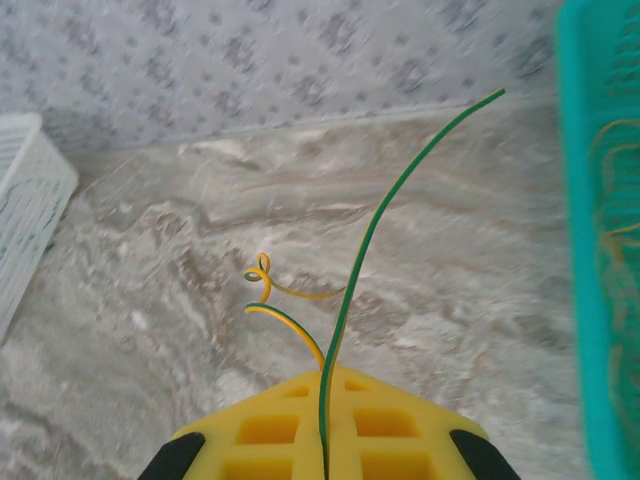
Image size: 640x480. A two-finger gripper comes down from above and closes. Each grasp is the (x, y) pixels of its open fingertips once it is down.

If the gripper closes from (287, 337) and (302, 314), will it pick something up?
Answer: Yes

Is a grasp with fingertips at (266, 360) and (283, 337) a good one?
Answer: No

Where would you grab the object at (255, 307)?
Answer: [[277, 332], [293, 306]]

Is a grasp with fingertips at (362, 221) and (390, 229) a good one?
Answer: Yes

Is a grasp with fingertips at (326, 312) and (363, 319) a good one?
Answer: No

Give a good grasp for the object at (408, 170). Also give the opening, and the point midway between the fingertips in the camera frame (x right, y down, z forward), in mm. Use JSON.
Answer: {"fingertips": [[378, 194], [404, 203]], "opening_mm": 29, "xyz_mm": [70, -42, 391]}

